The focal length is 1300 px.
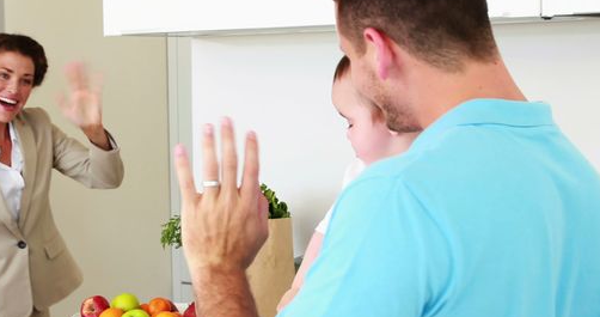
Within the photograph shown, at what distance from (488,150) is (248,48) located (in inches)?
78.6

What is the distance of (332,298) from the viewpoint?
1252 mm

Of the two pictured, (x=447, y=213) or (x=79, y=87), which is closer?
(x=447, y=213)

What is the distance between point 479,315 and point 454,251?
73 millimetres

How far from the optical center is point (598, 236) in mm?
1456

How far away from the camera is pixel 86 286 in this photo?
491 centimetres

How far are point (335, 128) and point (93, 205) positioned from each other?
6.35 feet

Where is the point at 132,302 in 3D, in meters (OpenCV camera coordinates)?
(-0.39, 0.33, 2.96)

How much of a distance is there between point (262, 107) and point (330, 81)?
0.71ft

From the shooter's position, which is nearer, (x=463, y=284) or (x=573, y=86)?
(x=463, y=284)

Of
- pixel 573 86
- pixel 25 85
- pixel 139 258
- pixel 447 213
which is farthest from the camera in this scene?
pixel 139 258

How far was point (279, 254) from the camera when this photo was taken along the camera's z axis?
2.93 metres

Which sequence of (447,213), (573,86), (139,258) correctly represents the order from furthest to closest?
(139,258), (573,86), (447,213)

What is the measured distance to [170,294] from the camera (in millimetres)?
5303

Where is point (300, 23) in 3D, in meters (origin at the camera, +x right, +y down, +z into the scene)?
(0.00, -0.28, 2.73)

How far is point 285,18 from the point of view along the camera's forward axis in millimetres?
2752

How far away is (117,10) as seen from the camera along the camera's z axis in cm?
303

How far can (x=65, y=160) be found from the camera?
13.0 feet

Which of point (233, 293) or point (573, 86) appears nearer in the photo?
point (233, 293)

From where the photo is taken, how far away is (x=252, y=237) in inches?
57.8

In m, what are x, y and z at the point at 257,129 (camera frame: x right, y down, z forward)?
(-0.11, -0.07, 3.32)

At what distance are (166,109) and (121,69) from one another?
291 millimetres

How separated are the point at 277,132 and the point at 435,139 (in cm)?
191
